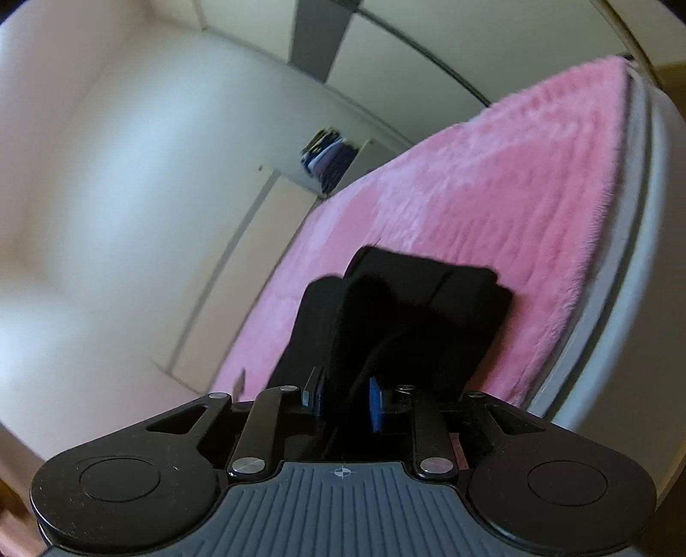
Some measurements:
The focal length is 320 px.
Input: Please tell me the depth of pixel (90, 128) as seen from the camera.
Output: 119.6 centimetres
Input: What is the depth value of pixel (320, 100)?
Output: 149.4 centimetres
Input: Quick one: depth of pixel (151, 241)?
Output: 140.7 centimetres
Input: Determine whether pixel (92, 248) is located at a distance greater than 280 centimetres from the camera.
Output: no
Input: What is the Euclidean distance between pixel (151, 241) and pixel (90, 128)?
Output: 80.9 centimetres
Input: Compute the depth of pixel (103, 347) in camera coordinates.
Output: 134.7 centimetres
